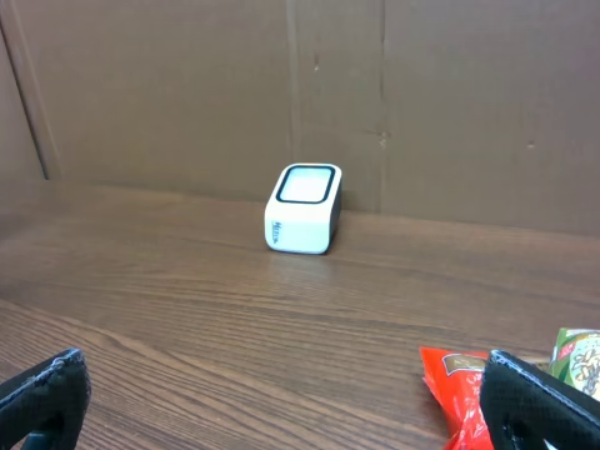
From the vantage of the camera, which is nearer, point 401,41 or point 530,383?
point 530,383

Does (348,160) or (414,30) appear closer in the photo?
(414,30)

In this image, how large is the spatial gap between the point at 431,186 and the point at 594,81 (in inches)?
8.83

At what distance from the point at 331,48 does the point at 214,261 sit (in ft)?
1.151

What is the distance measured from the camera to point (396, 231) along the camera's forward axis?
1.944 ft

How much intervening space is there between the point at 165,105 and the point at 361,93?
1.254 feet

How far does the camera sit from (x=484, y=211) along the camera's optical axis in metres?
0.595

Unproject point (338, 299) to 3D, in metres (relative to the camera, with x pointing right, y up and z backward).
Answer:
(0.041, -0.081, -0.446)

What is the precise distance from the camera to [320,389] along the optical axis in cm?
33.3

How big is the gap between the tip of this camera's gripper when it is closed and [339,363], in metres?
0.281

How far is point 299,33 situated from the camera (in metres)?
0.603

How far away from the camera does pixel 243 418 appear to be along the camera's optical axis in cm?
31.1

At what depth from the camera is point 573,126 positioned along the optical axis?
1.674 feet

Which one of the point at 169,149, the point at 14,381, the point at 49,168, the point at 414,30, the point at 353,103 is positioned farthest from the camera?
the point at 49,168

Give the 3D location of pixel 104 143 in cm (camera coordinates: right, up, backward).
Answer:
(-43.1, 18.0, -87.1)

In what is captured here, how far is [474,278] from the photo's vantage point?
47.2 centimetres

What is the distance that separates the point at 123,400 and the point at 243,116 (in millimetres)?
500

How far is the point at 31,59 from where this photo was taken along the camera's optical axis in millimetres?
864

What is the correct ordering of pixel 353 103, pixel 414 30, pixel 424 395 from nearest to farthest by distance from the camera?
pixel 424 395, pixel 414 30, pixel 353 103

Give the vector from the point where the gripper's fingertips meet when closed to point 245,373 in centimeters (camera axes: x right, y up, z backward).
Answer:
(-4.3, -9.5, -25.8)

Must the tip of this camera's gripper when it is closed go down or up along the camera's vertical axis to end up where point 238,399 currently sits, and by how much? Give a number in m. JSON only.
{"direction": "down", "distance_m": 0.107}

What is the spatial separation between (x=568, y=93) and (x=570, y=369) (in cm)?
39.5

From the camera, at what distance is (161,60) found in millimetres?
723

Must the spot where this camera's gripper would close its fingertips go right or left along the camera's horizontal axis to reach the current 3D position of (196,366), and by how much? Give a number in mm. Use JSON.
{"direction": "left", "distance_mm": 89}

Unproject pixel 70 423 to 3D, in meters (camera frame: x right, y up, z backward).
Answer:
(-0.050, -0.043, -0.086)

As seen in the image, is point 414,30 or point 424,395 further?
point 414,30

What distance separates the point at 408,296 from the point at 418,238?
144 mm
